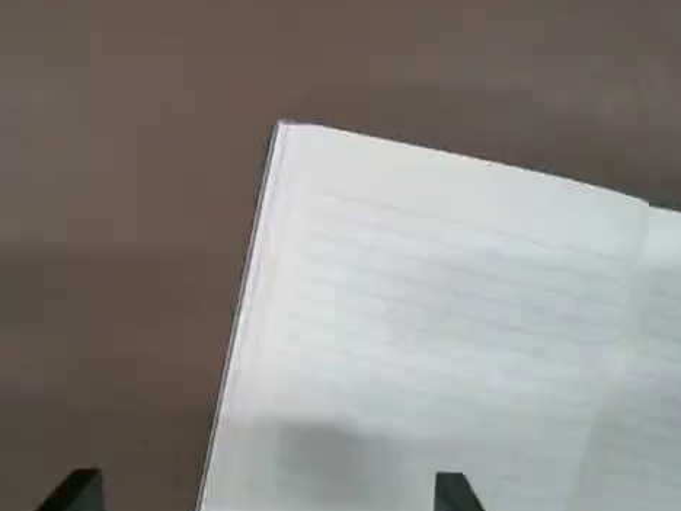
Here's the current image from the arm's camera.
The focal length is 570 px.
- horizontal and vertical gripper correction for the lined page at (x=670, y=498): 15.3 cm to the right, 3.7 cm down
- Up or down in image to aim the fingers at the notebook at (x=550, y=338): up
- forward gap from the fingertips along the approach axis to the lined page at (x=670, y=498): 6.4 cm
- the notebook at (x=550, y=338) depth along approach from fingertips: 6.2 cm
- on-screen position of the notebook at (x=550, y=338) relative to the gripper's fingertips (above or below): above
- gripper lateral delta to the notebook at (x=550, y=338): 10.1 cm to the right
